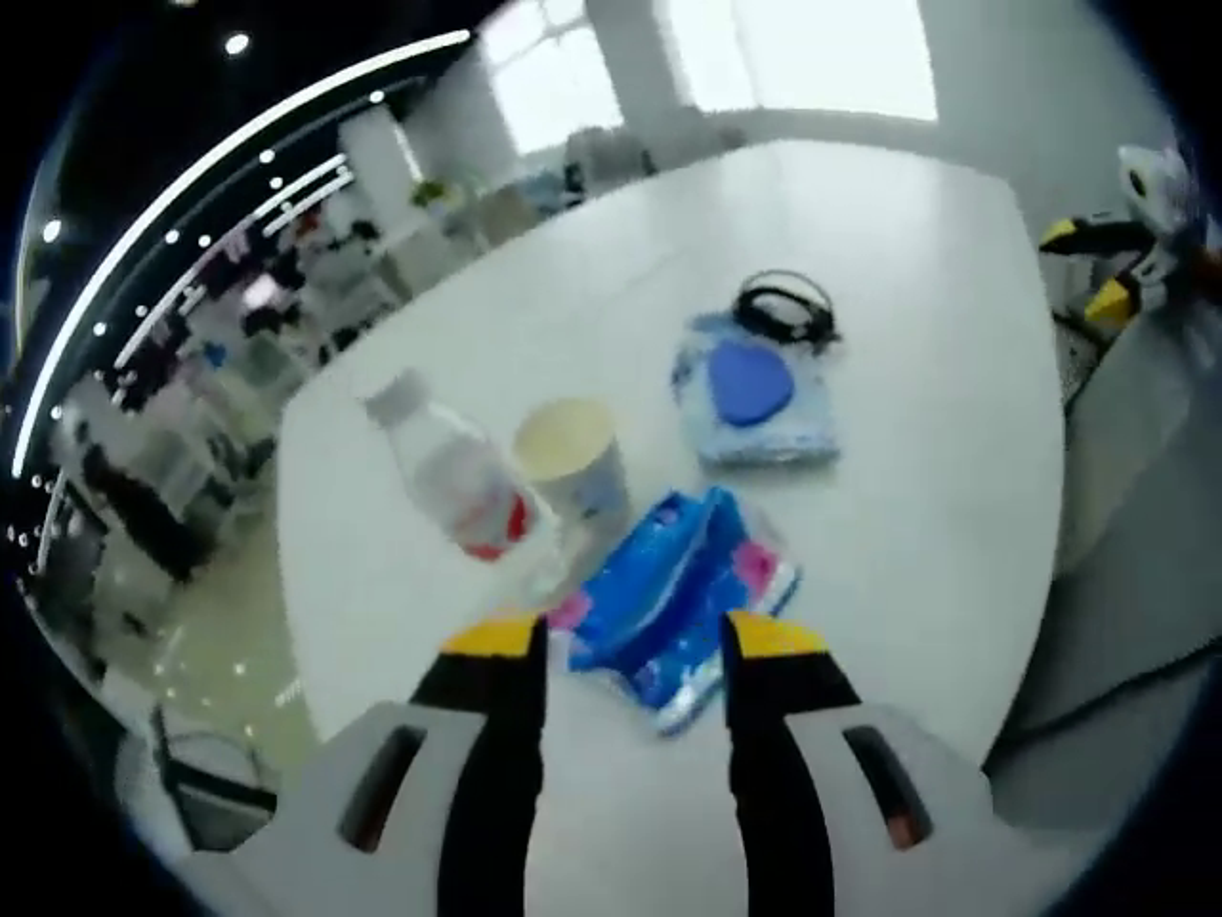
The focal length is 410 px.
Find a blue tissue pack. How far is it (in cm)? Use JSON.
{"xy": [642, 621], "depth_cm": 19.5}
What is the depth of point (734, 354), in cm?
36.3
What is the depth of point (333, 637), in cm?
26.4
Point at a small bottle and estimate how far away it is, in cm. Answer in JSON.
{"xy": [461, 482], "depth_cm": 18.1}
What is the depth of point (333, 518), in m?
0.374
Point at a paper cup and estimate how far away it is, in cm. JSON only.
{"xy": [566, 449], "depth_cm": 23.5}
